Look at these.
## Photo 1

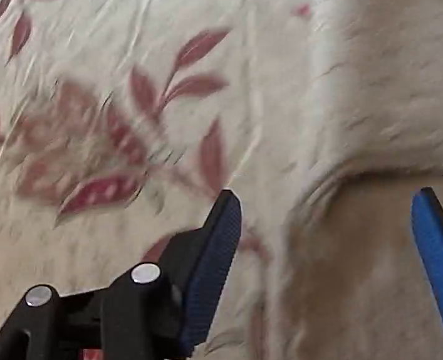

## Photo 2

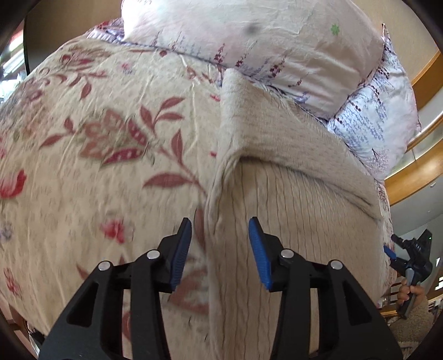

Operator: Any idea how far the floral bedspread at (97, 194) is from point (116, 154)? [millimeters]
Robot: Roughly 40 mm in a straight line.
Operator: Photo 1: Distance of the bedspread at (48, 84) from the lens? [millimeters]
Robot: The camera is 186 mm from the bedspread at (48, 84).
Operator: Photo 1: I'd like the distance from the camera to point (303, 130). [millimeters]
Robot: 164 mm.
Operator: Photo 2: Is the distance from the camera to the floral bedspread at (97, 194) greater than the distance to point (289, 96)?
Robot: No
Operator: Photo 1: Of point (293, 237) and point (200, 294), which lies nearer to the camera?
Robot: It looks like point (200, 294) is nearer.
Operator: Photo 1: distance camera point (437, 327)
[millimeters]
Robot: 126 mm.
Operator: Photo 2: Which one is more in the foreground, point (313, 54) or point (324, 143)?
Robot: I'd say point (313, 54).
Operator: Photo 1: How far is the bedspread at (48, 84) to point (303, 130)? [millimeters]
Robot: Somewhere around 134 mm.
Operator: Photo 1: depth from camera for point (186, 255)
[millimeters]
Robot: Roughly 93 mm.
